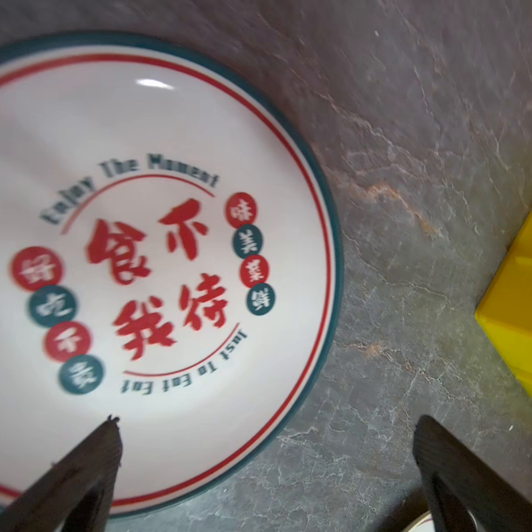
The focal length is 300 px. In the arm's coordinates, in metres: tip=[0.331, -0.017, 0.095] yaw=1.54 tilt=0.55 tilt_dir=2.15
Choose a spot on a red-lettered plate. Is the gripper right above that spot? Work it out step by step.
Red-lettered plate: pixel (94, 258)
Spot straight below the gripper: (201, 337)
Offset right in the picture ≈ -0.048 m
Offset up in the picture ≈ 0.046 m
Picture right, in the arm's axes = (cos(yaw), sin(yaw)) = (cos(1.54), sin(1.54)) = (0.031, 1.000)
Picture up, in the arm's axes = (-sin(yaw), cos(yaw)) = (-1.000, 0.031)
Move = offset right × picture right + offset up × picture up = -0.048 × (0.031, 1.000) + 0.046 × (-1.000, 0.031) = (-0.047, -0.047) m
New position = tip + move = (0.331, -0.017) + (-0.047, -0.047) = (0.284, -0.064) m
Length of the move = √((-0.047)² + (-0.047)²) = 0.066 m
Lined up (within 0.02 m)? 0.066 ≥ 0.02, so no
